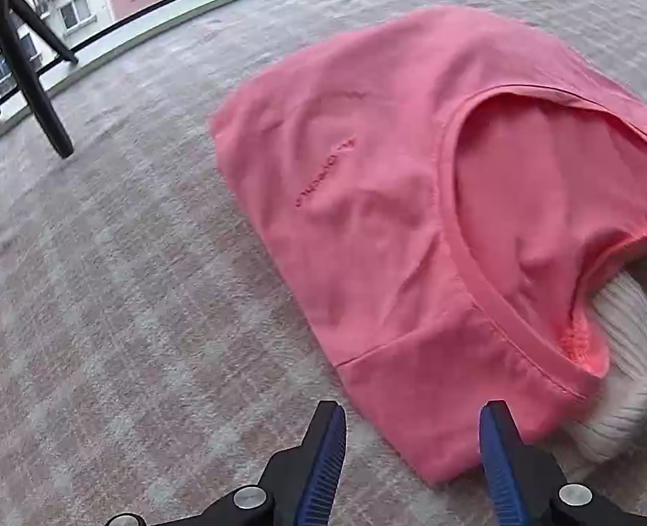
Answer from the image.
**Let me check the distance from point <72, 211> to point <362, 176>. (Unit: mm) Reply in plain English.**
Measured point to point, point <72, 211> and point <362, 176> are 216 millimeters apart.

**Let me check the distance from point <272, 110> to point <224, 398>. (Unit: mm) Reply in plain English.**
Measured point to point, point <272, 110> and point <224, 398> are 145 millimeters apart.

**Let me check the distance from point <416, 524> to point <498, 59>. (Unit: mm) Reply in plain English.**
Measured point to point, point <416, 524> and point <498, 59> are 233 millimeters apart.

**How far back from the lens is point <416, 524>? (Unit: mm) Reply in plain English.**
Judging by eye, point <416, 524> is 152 millimeters from the camera.

**How far does the camera sit from point <272, 110>? (Unit: mm) Reply in plain English.**
Relative to the camera, point <272, 110> sits at a depth of 221 millimeters.

